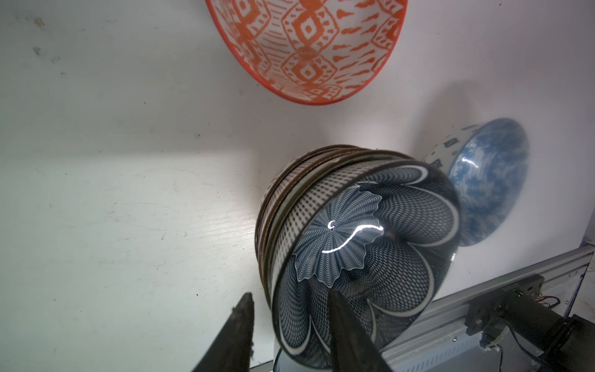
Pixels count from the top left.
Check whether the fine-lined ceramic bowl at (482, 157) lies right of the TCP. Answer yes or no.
Yes
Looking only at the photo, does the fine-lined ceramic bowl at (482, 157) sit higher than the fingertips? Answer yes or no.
Yes.
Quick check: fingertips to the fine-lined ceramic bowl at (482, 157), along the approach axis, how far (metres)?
Approximately 0.156 m.
